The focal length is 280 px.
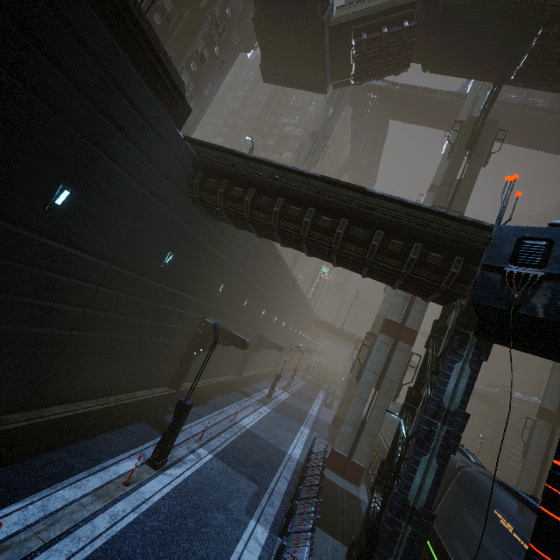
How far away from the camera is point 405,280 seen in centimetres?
1058

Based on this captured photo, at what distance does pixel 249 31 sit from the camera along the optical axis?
92.0ft

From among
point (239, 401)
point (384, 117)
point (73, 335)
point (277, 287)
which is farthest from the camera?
point (384, 117)

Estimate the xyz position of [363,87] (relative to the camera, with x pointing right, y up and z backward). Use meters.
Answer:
(11.43, 26.28, -38.31)

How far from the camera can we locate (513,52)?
1775 cm

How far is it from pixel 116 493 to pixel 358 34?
27.7 meters

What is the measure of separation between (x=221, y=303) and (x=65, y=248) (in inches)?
496

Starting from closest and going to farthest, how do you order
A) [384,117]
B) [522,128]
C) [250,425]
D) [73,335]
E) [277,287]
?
[73,335] < [250,425] < [277,287] < [522,128] < [384,117]

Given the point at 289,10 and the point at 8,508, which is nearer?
the point at 8,508

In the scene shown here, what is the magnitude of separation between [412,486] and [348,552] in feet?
15.2

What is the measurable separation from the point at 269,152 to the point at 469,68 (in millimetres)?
44672

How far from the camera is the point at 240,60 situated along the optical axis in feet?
221

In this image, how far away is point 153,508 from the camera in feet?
28.0

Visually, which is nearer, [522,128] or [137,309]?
[137,309]

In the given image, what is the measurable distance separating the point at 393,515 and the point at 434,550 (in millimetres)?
4760

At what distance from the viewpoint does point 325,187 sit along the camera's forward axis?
35.2 ft

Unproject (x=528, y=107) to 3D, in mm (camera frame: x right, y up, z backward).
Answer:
(29145, 20232, -32781)

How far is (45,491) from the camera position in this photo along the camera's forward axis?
24.5 ft

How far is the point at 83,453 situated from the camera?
9375mm

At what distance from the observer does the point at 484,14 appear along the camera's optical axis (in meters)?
17.3

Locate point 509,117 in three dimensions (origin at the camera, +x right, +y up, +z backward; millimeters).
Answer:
(27916, 19727, -34031)

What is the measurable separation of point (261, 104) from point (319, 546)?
236ft

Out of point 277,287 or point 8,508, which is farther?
point 277,287
